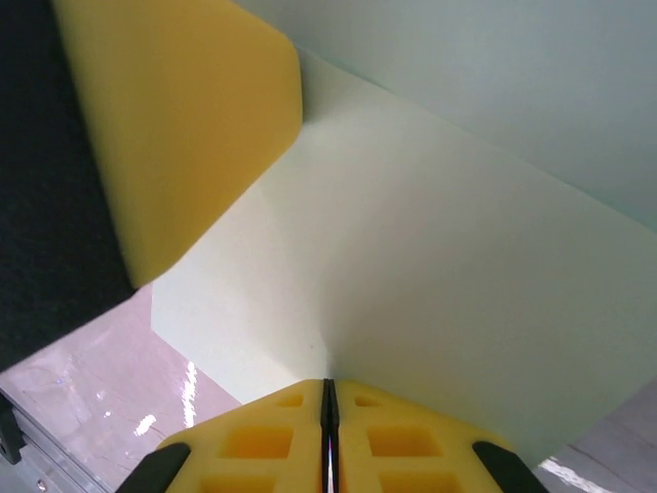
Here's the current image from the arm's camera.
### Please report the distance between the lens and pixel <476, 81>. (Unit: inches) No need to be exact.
2

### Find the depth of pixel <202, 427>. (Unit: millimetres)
68

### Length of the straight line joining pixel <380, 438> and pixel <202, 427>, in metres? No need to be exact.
0.03

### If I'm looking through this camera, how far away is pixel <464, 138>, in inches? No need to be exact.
2

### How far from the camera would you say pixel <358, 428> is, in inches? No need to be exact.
3

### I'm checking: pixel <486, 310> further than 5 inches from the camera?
no

